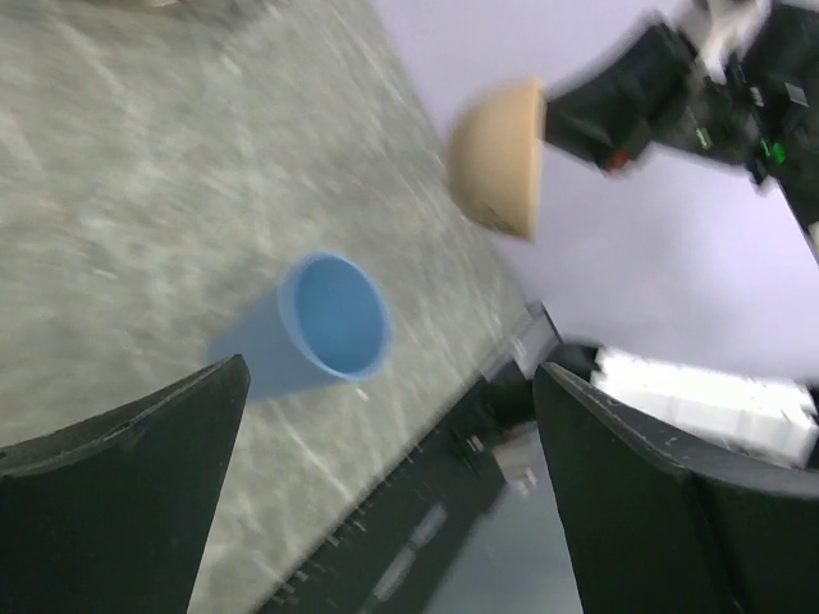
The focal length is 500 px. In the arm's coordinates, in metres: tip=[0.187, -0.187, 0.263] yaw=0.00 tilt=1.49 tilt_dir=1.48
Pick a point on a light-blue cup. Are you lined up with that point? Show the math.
Light-blue cup: at (320, 331)
Going straight down, the gripper lands at: (92, 493)
Offset right in the image ≈ 0.099 m
Offset up in the image ≈ 0.126 m
Image right, in the arm's axes = (cos(yaw), sin(yaw)) = (cos(0.00), sin(0.00)) = (1.000, 0.000)
Image up, in the arm's axes = (-sin(yaw), cos(yaw)) = (0.000, 1.000)
Move = offset right × image right + offset up × image up = 0.099 × (1.000, 0.000) + 0.126 × (0.000, 1.000) = (0.099, 0.126) m
Goal = tip + move = (0.187, -0.187) + (0.099, 0.126) = (0.286, -0.061) m
Length of the move = √(0.099² + 0.126²) = 0.160 m
Lined up (within 0.02 m)? 0.160 ≥ 0.02, so no
